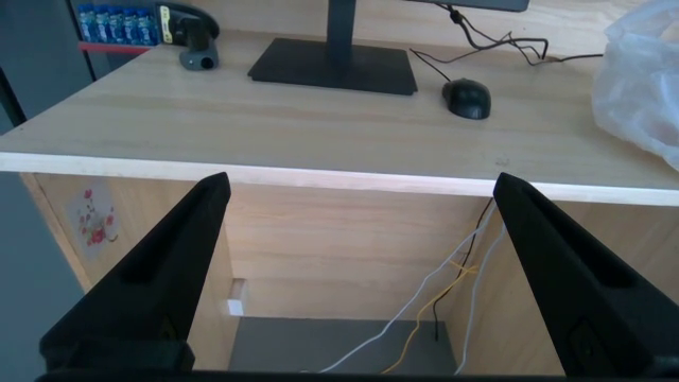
d(the counter near (318, 138), the spot at (86, 75)): 218.3 centimeters.
front-most of the counter near (318, 138), the spot at (275, 81): The counter near (318, 138).
farther from camera (the spot at (261, 336) vs the spot at (400, 122)): The spot at (261, 336).
nearest to cam (the spot at (297, 315)|the spot at (91, 63)): The spot at (297, 315).
real distance the spot at (437, 253) to the spot at (261, 336): 62.2 centimeters.
more distant: the spot at (86, 75) or the spot at (437, 253): The spot at (86, 75).
